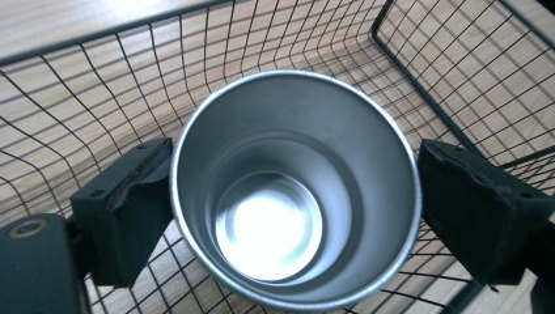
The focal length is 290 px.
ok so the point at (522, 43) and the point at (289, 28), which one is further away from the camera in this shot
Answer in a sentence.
My answer is the point at (522, 43).
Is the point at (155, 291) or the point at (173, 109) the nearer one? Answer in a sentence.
The point at (155, 291) is closer.
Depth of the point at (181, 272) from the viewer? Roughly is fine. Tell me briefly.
15 centimetres or so.
